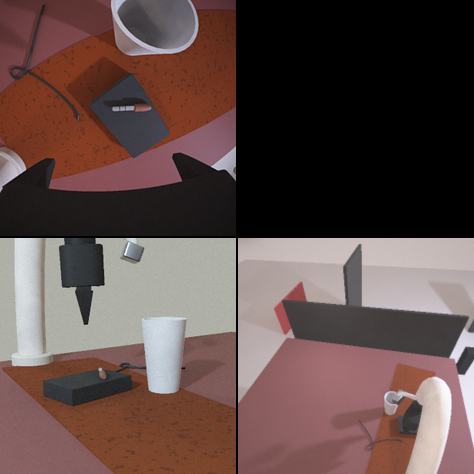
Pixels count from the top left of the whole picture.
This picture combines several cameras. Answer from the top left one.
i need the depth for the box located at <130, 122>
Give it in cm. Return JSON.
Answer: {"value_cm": 18.9}
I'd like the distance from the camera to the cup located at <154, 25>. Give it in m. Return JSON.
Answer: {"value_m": 0.130}
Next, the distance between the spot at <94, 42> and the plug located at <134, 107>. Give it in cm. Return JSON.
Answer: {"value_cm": 11.0}
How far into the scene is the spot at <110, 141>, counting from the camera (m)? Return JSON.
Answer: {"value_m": 0.225}
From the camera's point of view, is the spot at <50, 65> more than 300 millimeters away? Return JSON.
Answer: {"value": false}
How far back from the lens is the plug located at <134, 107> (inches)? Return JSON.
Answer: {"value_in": 6.8}
